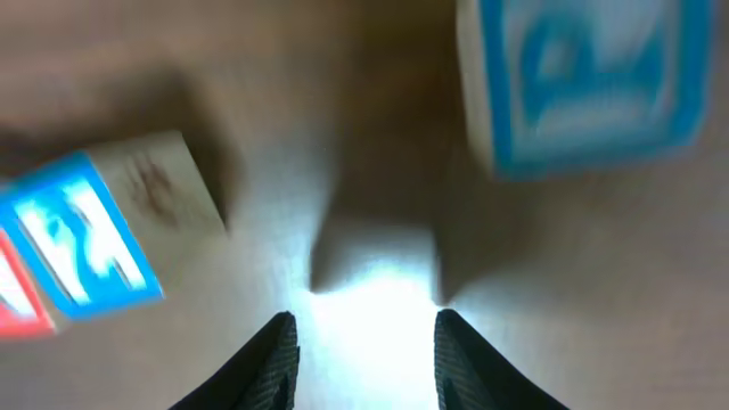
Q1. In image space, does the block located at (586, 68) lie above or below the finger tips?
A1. above

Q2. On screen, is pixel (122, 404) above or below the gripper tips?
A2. below

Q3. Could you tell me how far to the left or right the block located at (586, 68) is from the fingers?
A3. right by 33mm

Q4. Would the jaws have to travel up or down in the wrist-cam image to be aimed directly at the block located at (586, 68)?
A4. up

